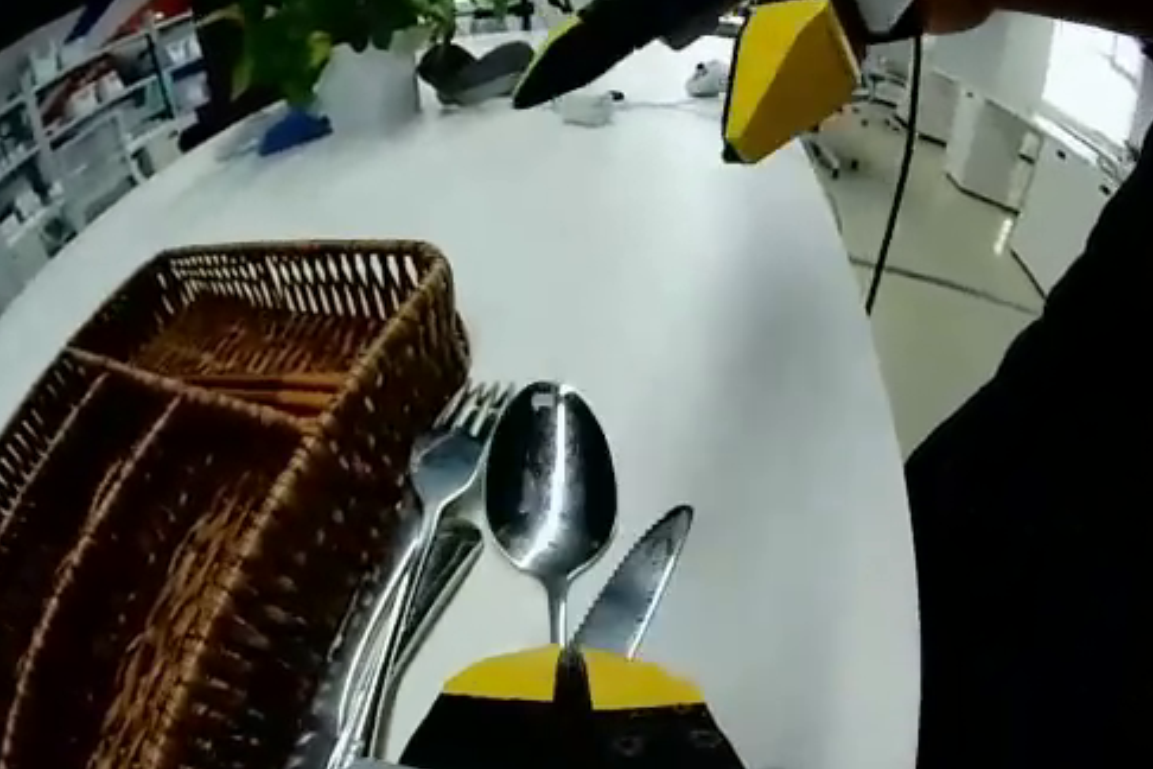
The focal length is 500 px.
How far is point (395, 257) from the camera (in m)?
0.20
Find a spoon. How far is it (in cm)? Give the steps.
Pixel: (551, 478)
Opposite edges: (550, 383), (550, 604)
Size in the image = 604 − 383 = 221 px
True size ≈ 7.0 cm
Depth = focal length × true size ÷ size in the image = 500 × 7.0 ÷ 221 = 15.8 cm
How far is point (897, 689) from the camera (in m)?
0.12
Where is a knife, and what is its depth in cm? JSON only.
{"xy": [613, 625], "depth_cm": 13.8}
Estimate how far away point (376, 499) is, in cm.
15.7
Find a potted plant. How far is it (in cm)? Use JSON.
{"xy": [340, 8], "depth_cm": 37.6}
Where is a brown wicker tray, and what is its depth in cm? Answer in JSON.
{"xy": [164, 537], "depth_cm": 14.2}
